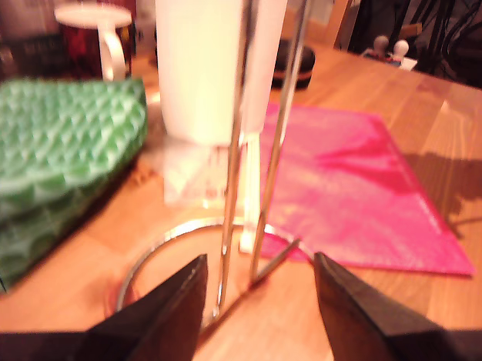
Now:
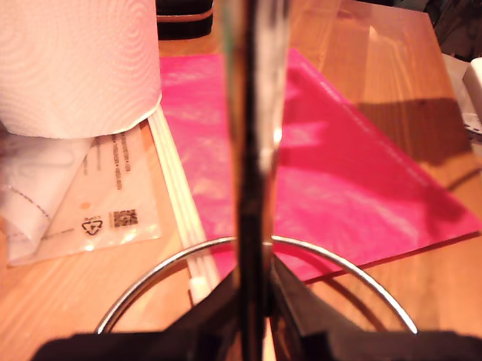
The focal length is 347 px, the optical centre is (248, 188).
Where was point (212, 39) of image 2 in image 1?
[307, 94]
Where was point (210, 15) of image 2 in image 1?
[309, 76]
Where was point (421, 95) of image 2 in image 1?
[471, 160]
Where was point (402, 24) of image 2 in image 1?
[476, 102]
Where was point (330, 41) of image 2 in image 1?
[404, 107]
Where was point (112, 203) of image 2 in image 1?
[223, 186]
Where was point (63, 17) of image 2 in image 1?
[221, 72]
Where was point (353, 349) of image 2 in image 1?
on the gripper
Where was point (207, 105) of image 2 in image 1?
[294, 139]
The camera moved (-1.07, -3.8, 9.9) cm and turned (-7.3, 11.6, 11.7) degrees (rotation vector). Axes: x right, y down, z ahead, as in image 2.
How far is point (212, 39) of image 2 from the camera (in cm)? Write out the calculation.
In image 1: (307, 94)
Lens distortion: small
Corrected for the turn = (307, 94) rotated by (7.3, -11.6, -11.7) degrees = (212, 42)
Disparity in y = 42 - 39 = 3 px, too small to triangulate
Depth by eye ≈ 38.6 cm
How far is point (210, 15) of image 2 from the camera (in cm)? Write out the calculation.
In image 1: (309, 76)
Lens distortion: small
Corrected for the turn = (309, 76) rotated by (7.3, -11.6, -11.7) degrees = (210, 23)
Disparity in y = 23 - 15 = 8 px, too small to triangulate
Depth by eye ≈ 38.8 cm
